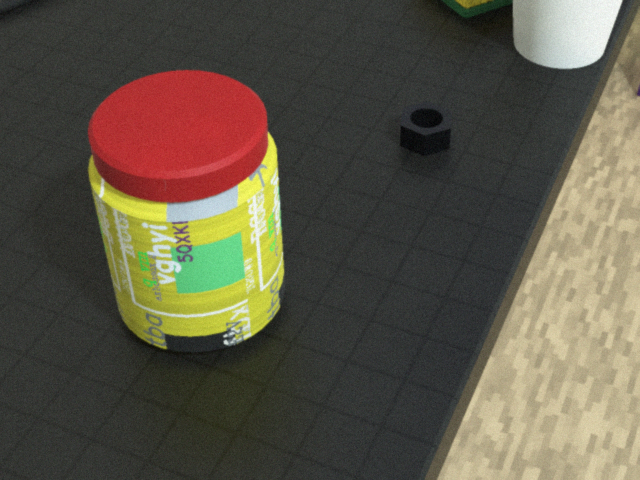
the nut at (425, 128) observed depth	52.0 centimeters
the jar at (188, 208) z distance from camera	37.5 centimeters
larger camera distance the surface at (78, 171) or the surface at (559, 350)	The surface at (559, 350)
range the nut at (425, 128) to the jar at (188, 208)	18.3 centimeters
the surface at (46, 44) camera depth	61.0 centimeters
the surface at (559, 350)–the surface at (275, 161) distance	119.0 centimeters
